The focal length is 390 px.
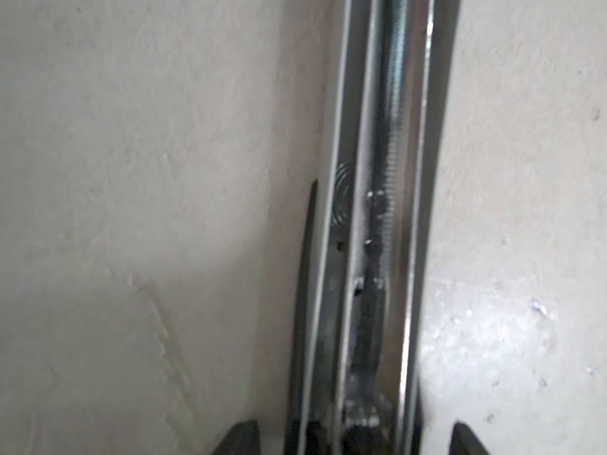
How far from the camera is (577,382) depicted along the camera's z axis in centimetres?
10.6

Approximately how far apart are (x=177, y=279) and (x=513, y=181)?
91mm

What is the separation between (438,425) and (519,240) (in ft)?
0.174

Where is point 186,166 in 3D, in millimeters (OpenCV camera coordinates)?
(-27, -14, 96)

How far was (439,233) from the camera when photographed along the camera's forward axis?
0.101m

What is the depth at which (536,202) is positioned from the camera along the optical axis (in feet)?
0.334

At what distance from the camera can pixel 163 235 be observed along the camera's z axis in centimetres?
9.7

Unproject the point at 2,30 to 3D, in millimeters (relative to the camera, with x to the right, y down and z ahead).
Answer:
(-64, -40, 92)

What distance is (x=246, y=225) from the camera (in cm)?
9.8

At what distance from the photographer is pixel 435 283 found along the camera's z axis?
0.101 m

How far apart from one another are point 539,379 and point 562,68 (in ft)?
0.272

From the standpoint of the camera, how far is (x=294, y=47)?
96mm

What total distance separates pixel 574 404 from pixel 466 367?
37mm

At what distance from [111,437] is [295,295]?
5.3 cm

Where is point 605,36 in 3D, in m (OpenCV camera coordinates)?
(0.086, -0.051, 0.100)

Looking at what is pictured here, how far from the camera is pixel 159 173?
0.096 metres

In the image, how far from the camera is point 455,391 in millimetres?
103

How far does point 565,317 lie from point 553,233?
0.023m
